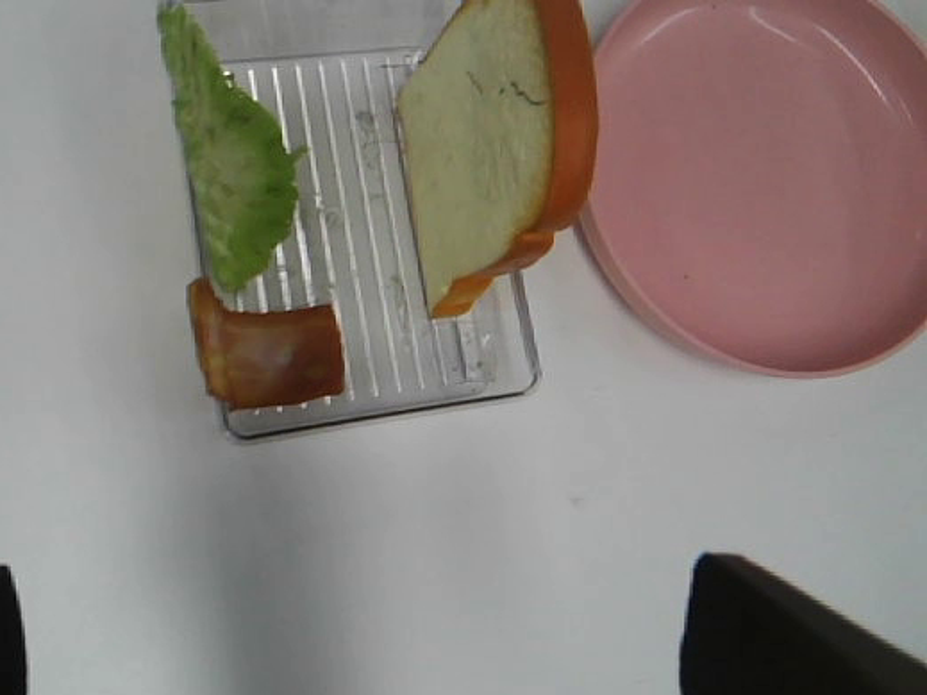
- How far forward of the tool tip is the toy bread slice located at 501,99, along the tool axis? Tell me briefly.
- The toy bread slice located at 501,99 is 23.5 cm ahead.
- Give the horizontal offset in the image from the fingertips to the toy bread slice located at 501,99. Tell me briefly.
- It's 5.7 cm right.
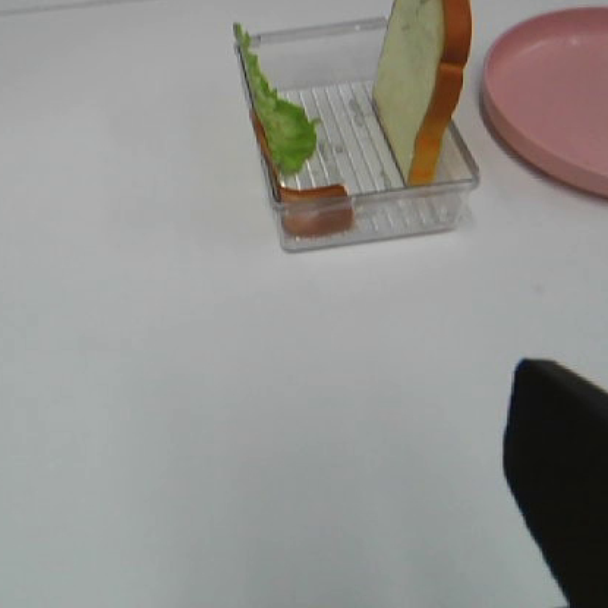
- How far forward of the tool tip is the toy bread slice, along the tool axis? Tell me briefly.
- The toy bread slice is 37.4 cm ahead.
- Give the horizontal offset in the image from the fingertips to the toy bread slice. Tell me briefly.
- It's 13.0 cm right.
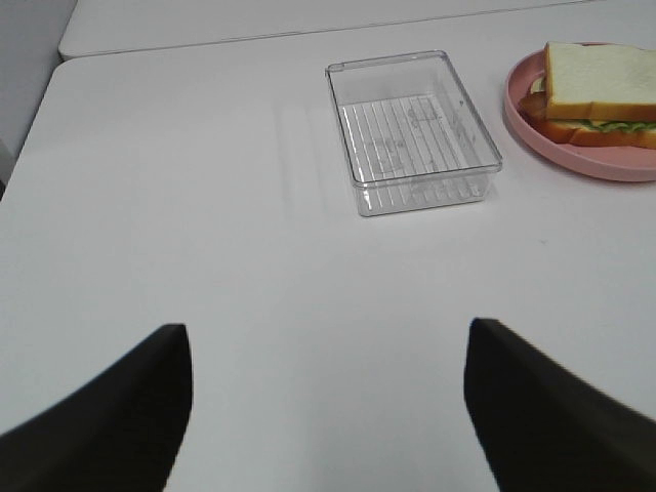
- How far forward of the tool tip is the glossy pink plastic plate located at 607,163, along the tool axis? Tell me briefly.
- The glossy pink plastic plate is 35.2 cm ahead.
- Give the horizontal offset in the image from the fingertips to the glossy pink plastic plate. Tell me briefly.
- It's 26.3 cm right.
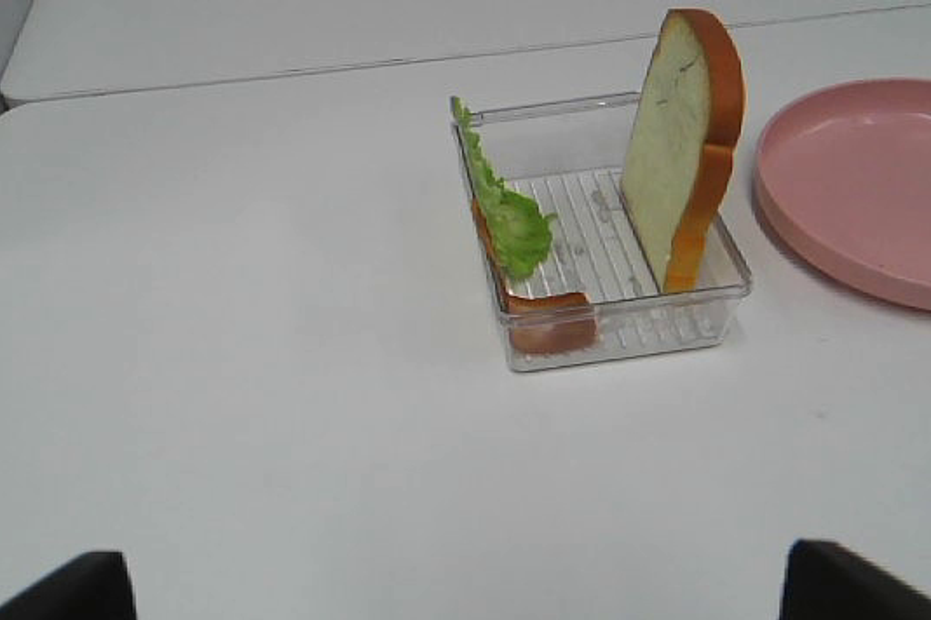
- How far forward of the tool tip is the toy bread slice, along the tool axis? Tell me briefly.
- The toy bread slice is 37.6 cm ahead.
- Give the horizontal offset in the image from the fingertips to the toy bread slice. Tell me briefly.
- It's 12.6 cm right.
